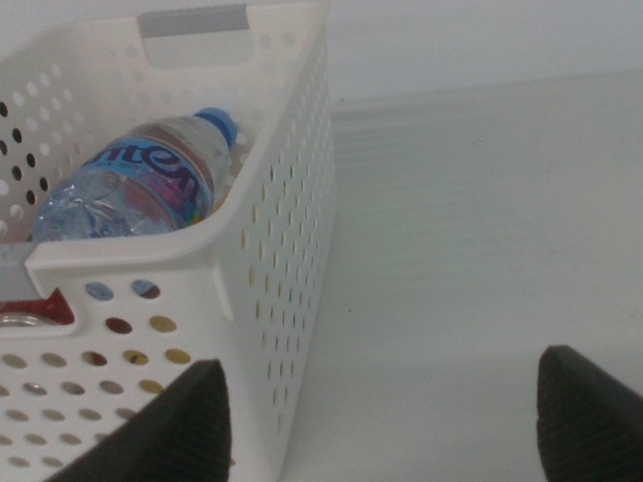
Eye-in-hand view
Does reaching the blue-capped bottle mean moving the hand left or right?
Answer: left
After going 10 cm forward, am I still short of the blue-capped bottle?
Answer: yes
